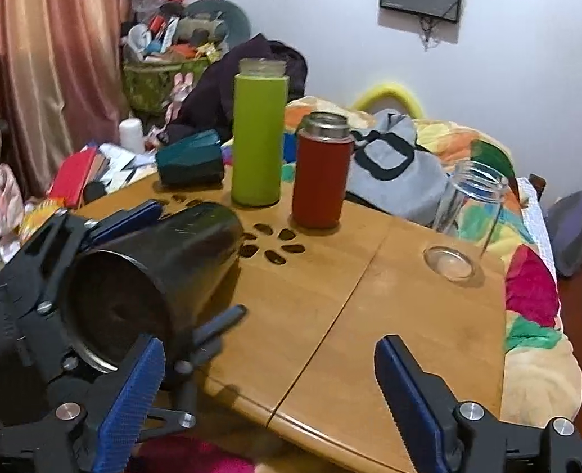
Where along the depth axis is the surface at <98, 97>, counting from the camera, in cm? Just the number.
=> 162.9
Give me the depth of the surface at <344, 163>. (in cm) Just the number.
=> 36.5
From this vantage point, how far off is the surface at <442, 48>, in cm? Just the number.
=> 143.5
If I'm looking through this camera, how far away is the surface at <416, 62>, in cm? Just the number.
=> 153.8
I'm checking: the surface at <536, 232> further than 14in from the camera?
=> Yes.
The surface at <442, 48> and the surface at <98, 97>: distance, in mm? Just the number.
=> 1846
